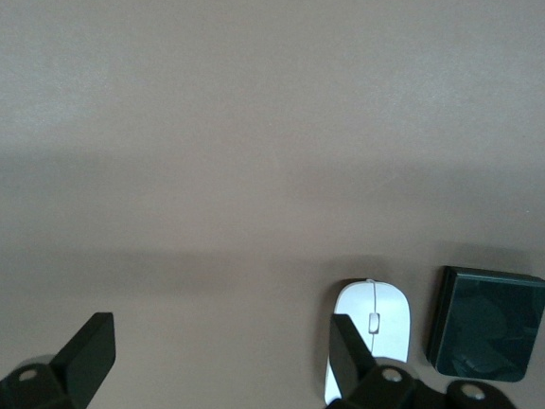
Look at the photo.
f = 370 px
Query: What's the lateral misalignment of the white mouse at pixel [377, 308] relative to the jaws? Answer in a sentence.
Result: The lateral shift required before the jaws line up with the white mouse at pixel [377, 308] is 0.106 m right.
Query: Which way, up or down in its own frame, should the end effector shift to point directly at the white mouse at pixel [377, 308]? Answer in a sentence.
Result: To aim directly at the white mouse at pixel [377, 308], the end effector must shift, in its own frame, down.
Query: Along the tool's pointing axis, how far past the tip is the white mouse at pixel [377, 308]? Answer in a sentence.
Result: The approach depth from the fingertips to the white mouse at pixel [377, 308] is about 0.096 m.
